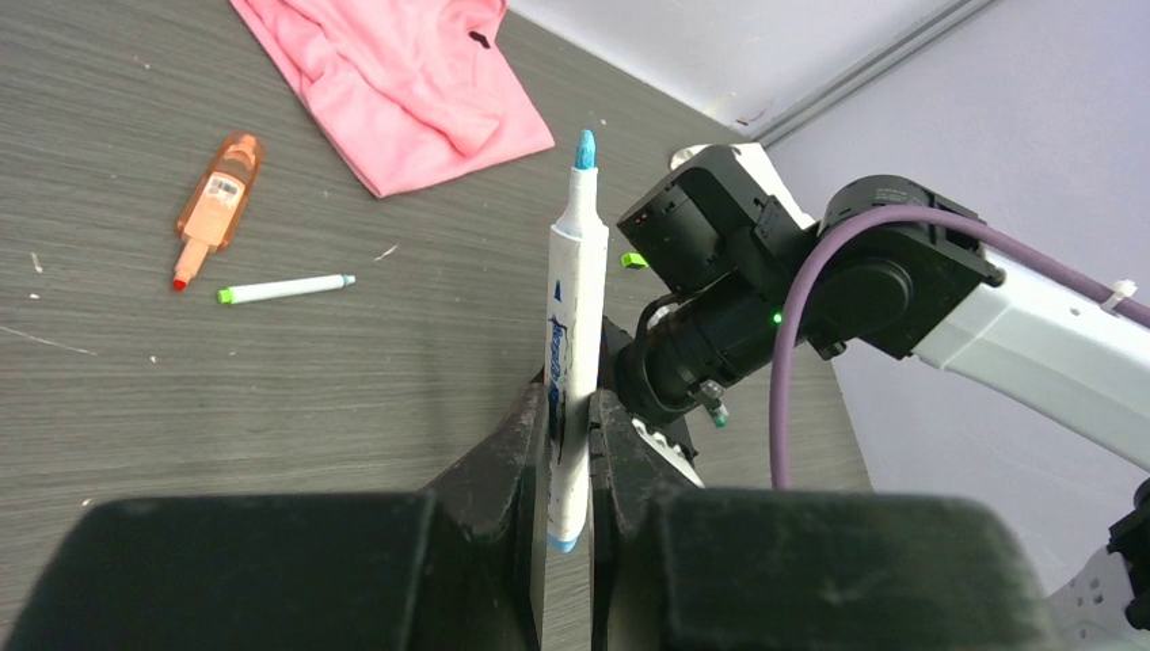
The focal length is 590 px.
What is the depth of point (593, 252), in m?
0.122
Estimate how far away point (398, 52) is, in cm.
46.8
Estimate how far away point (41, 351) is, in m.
0.271
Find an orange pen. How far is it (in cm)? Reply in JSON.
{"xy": [209, 217], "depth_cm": 33.0}
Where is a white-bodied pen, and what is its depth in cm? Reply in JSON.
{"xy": [238, 294], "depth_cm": 33.2}
